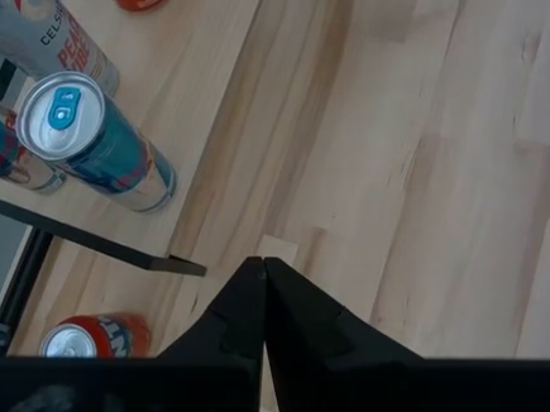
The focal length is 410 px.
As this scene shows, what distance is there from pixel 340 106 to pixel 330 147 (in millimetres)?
52

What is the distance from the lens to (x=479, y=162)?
0.47m

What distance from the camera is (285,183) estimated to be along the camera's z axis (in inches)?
18.82

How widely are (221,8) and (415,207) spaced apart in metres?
0.29

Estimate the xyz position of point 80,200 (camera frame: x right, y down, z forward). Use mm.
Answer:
(-168, -5, 335)

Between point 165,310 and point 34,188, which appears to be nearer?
point 34,188

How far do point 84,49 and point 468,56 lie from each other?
41.9 centimetres

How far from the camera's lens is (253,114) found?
0.50 m

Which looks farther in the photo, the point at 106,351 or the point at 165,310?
the point at 165,310

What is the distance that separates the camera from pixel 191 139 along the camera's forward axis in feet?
1.12

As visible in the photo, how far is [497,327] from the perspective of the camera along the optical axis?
1.416ft

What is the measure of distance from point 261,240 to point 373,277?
0.13 meters

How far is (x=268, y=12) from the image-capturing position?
20.81 inches

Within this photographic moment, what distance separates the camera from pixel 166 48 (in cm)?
36.1

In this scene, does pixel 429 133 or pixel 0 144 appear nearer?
pixel 0 144

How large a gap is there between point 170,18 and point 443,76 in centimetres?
31.4

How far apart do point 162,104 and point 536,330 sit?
420 millimetres

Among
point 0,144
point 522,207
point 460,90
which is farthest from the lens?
point 460,90

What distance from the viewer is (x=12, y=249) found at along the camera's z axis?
1360 mm

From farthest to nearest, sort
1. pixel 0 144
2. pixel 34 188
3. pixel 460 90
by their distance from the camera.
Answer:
1. pixel 460 90
2. pixel 34 188
3. pixel 0 144

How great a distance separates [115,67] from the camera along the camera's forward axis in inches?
13.98

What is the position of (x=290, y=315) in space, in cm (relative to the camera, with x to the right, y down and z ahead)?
(0.3, 2.0, 7.5)

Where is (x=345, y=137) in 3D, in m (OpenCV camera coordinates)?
(0.080, -0.079, 0.485)
